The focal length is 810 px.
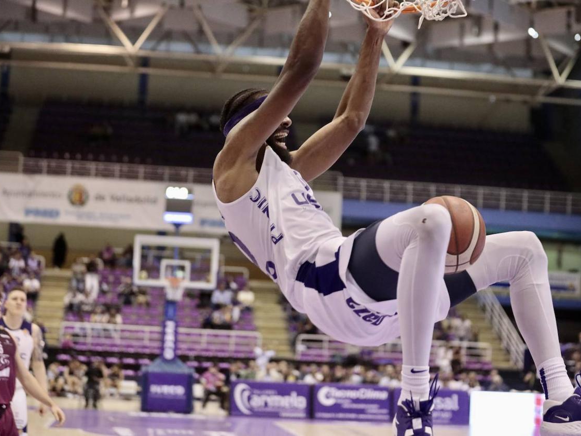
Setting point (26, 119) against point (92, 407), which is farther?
point (26, 119)

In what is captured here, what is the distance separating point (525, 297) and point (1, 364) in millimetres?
3587

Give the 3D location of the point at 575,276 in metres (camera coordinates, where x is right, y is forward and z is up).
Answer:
(8.96, 25.48, -1.84)

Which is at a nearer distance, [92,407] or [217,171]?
[217,171]

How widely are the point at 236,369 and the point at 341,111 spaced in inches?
525

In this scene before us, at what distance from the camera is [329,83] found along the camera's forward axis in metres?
24.6

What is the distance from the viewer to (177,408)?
15.2 m

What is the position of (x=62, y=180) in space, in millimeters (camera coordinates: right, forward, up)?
(-5769, 20435, 939)

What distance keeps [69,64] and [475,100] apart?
14540 mm

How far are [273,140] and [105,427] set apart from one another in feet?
31.3

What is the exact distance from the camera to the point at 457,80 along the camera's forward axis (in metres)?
28.6

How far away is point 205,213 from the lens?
795 inches

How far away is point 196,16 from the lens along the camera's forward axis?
21.4 metres

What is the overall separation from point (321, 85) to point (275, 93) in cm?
2590

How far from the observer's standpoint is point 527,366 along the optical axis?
18080mm

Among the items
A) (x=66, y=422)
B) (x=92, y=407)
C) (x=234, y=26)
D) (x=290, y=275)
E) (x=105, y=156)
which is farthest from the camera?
(x=105, y=156)

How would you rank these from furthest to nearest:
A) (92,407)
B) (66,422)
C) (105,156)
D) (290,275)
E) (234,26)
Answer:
1. (105,156)
2. (234,26)
3. (92,407)
4. (66,422)
5. (290,275)

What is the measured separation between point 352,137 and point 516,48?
20.1 m

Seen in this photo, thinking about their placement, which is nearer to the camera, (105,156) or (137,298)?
(137,298)

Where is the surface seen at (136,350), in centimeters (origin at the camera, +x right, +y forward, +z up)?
(-372, 1952, -319)

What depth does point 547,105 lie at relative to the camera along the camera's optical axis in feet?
96.1

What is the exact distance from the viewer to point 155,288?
22.6m

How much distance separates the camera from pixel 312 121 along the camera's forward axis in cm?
2871
